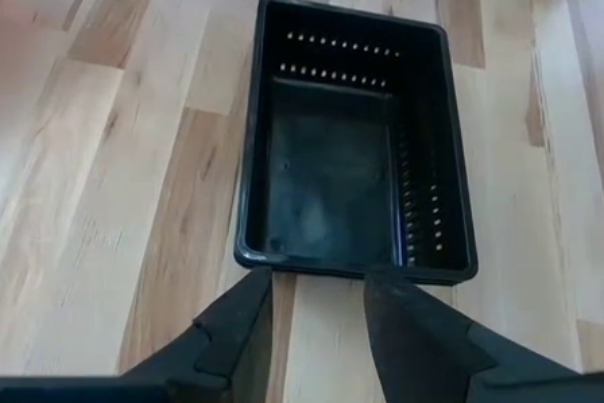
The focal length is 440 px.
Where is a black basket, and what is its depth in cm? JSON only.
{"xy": [353, 206], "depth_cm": 27.7}
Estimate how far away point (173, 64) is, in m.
0.300
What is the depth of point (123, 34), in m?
0.302
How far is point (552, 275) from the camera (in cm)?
28.7
